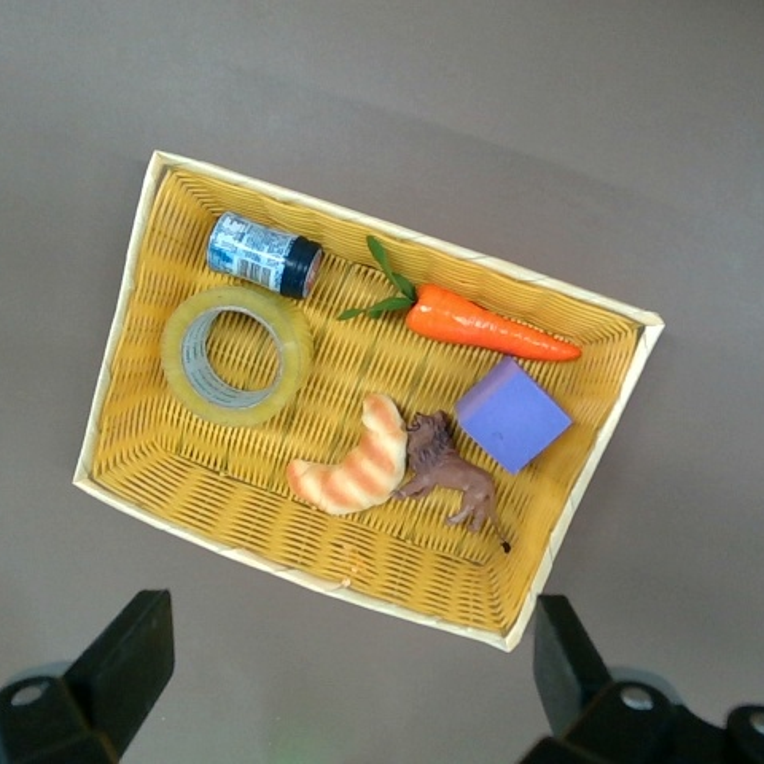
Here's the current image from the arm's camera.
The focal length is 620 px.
- If the centre marker had to be moved to sit on the tape, should the marker go right or left?
- Left.
- If the tape were dragged vertically to the bottom of the photo, would the bottom-right quarter contain it?
- No.
